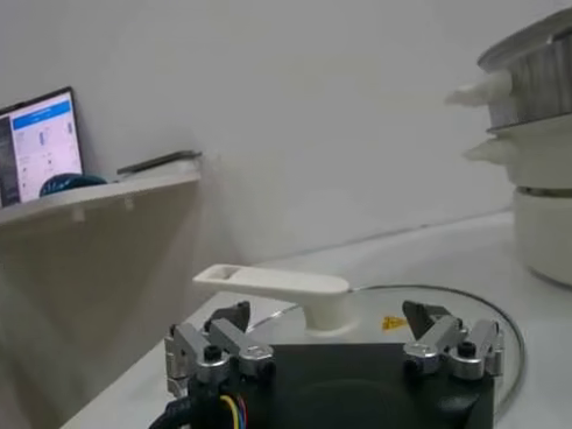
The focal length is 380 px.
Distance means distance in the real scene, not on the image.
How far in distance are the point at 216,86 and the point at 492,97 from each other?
1.774 feet

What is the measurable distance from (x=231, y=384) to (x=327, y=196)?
593mm

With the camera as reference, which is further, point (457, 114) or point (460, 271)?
point (457, 114)

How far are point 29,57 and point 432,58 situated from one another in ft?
2.701

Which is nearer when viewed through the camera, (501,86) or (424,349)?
(424,349)

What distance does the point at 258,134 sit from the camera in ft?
2.421

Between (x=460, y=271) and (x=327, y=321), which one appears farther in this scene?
(x=460, y=271)

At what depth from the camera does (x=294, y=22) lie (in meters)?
0.691

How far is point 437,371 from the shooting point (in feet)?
0.470

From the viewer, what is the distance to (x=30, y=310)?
3.069 ft

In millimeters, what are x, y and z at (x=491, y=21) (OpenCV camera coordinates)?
(340, -319, 613)

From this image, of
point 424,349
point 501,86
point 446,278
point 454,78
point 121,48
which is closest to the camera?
point 424,349

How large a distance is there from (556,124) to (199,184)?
0.629 metres

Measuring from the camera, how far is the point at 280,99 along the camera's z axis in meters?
0.718

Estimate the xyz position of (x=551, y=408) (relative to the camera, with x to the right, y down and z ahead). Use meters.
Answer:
(0.154, 0.112, 0.211)

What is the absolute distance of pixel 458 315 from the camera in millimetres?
337

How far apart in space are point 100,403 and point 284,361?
0.299 meters

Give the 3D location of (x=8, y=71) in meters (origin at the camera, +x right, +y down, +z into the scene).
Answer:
(-0.600, -0.309, 0.858)

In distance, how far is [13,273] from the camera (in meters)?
0.931

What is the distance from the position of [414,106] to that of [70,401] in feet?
3.372

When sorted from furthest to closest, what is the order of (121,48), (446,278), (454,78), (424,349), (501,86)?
(121,48)
(454,78)
(446,278)
(501,86)
(424,349)

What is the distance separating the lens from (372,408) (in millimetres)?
123

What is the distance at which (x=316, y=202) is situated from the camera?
0.728 metres
